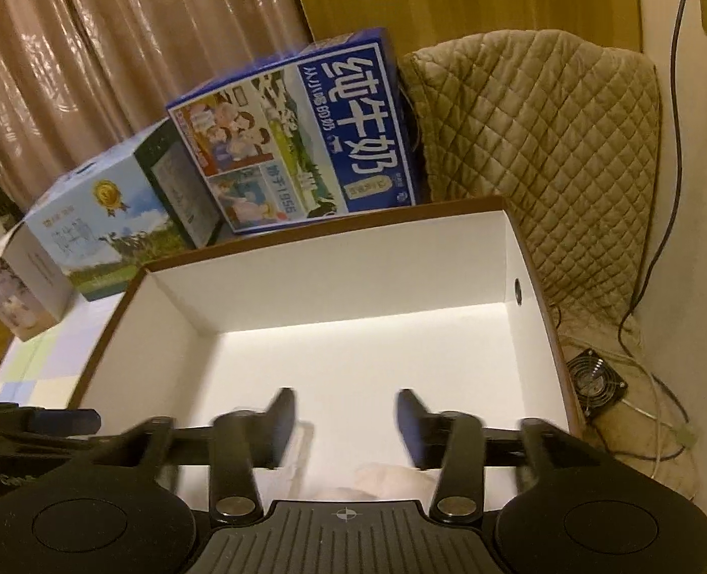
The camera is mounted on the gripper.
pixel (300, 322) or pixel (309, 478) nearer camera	pixel (309, 478)
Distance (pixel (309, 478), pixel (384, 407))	3.3 in
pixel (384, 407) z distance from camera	11.8 in
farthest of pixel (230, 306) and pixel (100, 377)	pixel (230, 306)
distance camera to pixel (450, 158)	18.6 in
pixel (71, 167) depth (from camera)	50.7 in
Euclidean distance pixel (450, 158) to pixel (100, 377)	18.6 in
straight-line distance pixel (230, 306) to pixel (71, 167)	61.5 in
